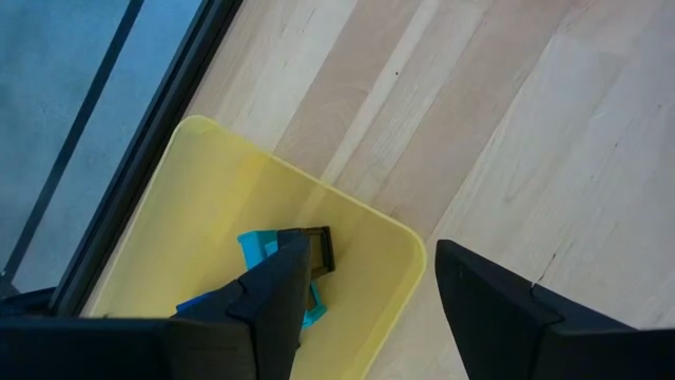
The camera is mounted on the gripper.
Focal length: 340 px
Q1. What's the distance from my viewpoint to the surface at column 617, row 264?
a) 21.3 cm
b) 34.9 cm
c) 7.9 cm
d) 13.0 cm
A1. a

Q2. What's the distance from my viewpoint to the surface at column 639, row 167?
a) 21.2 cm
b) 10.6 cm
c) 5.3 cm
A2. a

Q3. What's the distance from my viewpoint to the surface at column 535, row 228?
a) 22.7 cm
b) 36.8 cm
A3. a

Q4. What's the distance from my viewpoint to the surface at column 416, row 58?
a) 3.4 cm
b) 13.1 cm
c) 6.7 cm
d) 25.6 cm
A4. d

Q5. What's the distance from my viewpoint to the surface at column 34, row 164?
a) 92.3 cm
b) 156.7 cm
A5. b

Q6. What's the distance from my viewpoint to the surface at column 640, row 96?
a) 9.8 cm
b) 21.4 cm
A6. b

